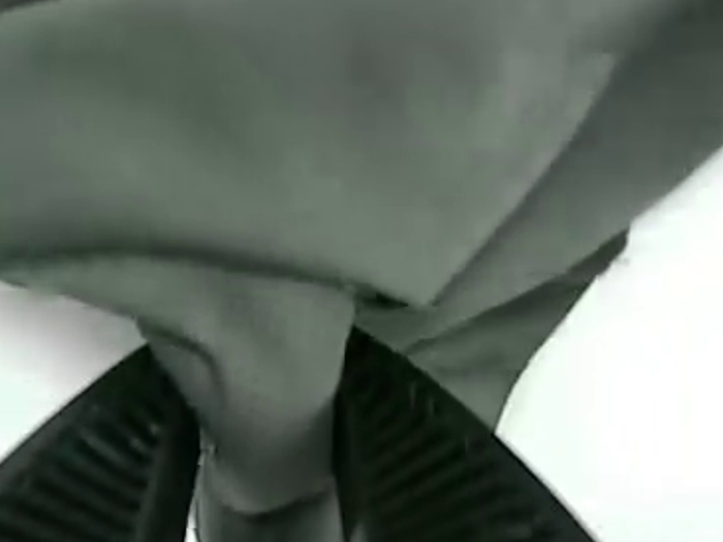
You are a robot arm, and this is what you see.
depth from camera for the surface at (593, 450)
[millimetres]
214 millimetres
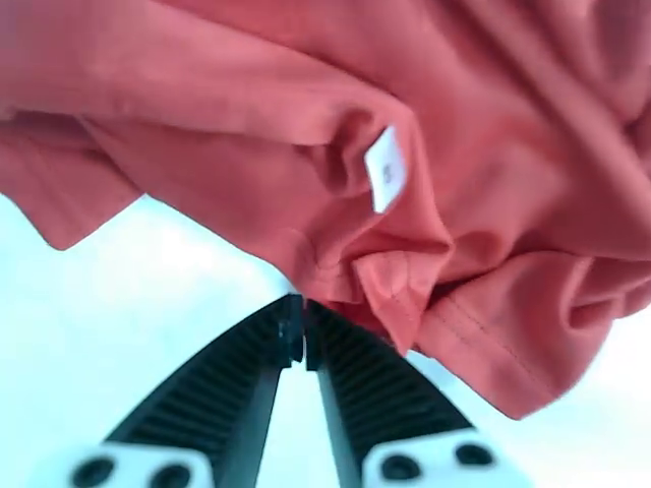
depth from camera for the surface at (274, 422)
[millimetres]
200 millimetres
